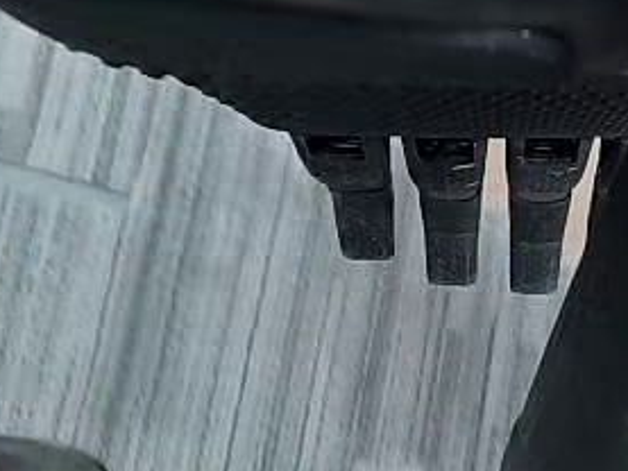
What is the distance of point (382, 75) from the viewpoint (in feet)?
0.223

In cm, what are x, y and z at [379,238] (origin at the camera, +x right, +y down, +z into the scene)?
(1.7, 0.1, 18.2)

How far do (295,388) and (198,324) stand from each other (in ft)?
0.339

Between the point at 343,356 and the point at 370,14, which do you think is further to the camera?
the point at 343,356

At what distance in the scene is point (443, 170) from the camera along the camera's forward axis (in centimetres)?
13.8

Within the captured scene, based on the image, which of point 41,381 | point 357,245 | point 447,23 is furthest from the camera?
point 41,381

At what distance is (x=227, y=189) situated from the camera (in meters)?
0.653

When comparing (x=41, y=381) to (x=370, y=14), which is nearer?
(x=370, y=14)

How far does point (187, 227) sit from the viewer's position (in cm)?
64.1

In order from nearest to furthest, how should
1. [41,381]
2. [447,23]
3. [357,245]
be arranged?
[447,23] → [357,245] → [41,381]

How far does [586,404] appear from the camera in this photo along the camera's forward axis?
0.209ft

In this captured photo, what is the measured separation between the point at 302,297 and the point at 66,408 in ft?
0.655

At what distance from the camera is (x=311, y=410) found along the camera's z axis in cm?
66.0

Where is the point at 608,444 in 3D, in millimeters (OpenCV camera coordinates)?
(28, 20, 61)

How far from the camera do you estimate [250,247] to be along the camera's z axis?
25.75 inches

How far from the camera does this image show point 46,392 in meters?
0.604

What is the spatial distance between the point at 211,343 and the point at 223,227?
0.101 m

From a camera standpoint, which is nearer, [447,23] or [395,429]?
[447,23]

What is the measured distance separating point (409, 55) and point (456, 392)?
683mm

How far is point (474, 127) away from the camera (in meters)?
0.089

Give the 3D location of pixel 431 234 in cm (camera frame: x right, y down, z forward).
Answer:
(3.1, 0.0, 18.1)

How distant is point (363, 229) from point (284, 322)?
49.1cm

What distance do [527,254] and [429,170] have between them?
5.6 centimetres
